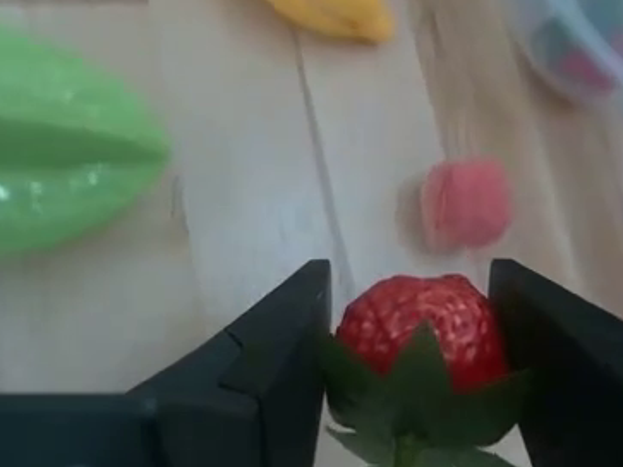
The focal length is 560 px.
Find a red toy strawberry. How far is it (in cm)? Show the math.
Location: (419, 323)
Edges: (328, 392), (525, 378)
Size in pixels = sqrt((525 - 328)^2 + (392 - 378)^2) = 197 px
True size: about 3.1 cm
Distance from the camera = focal length * true size / size in pixels = 560 * 3.1 / 197 = 8.8 cm
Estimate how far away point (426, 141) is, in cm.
18.9
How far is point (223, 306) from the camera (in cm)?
14.9
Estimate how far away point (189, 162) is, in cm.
15.5
